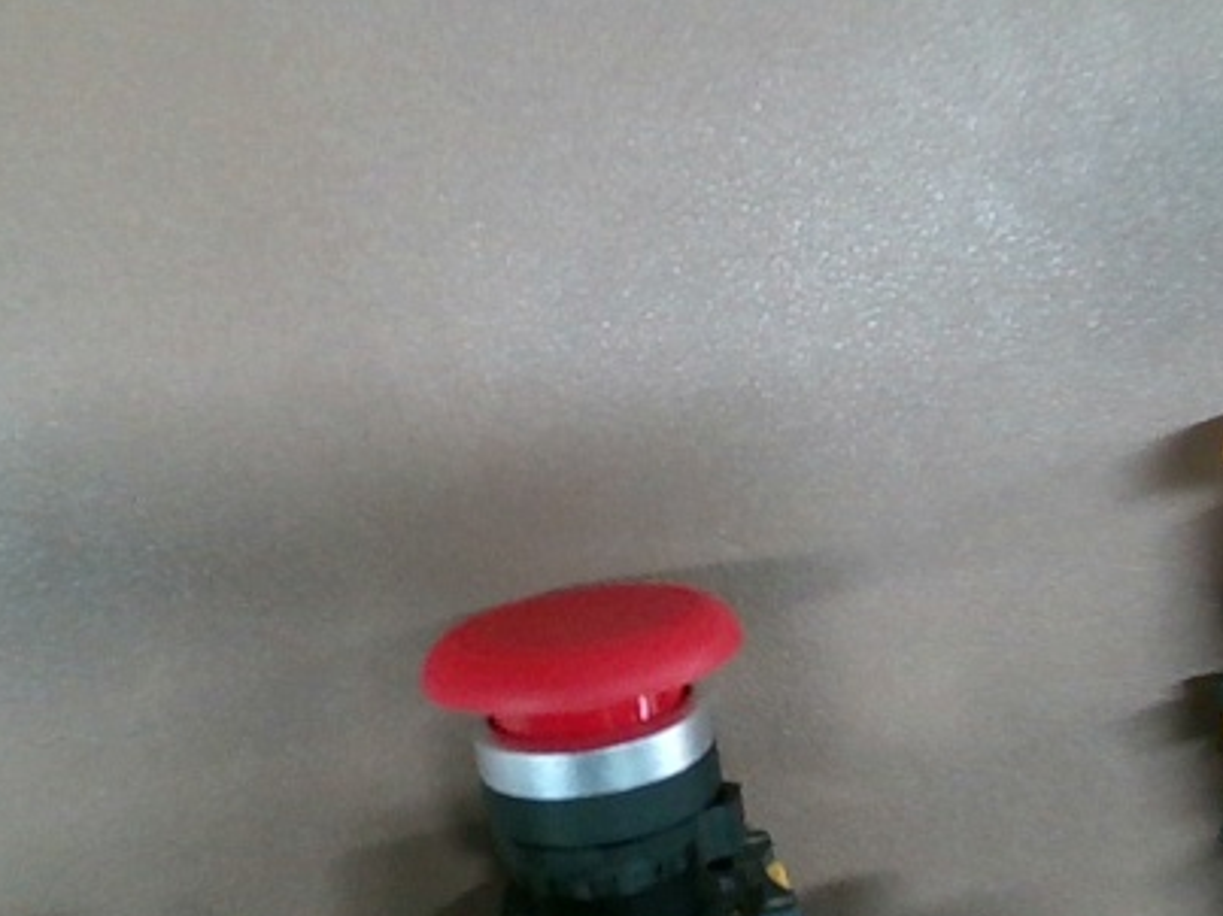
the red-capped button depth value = 5 inches
